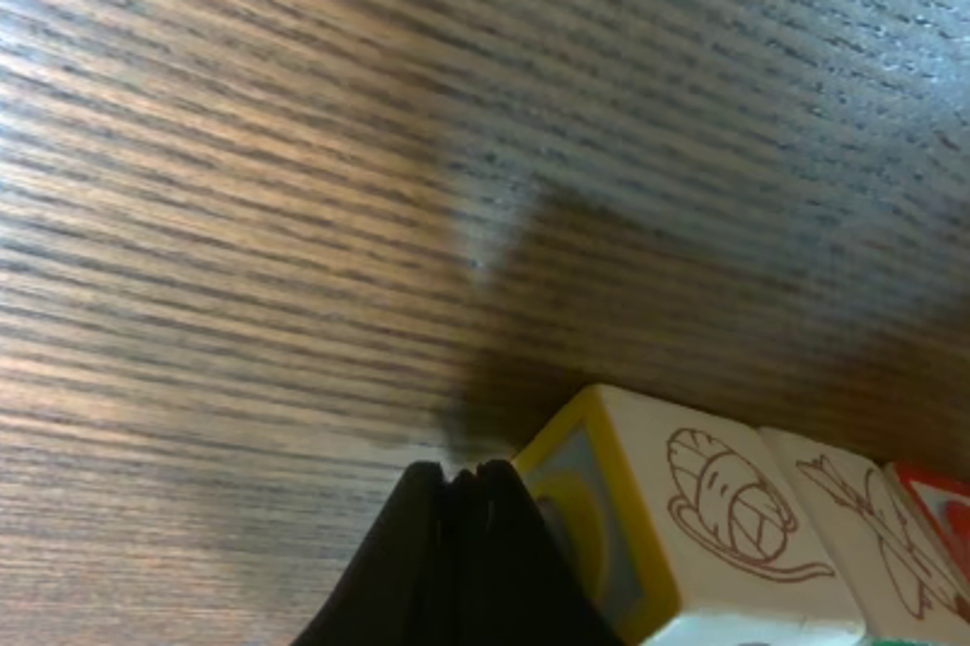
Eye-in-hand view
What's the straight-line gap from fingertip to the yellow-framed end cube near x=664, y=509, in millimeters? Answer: 24 mm away.
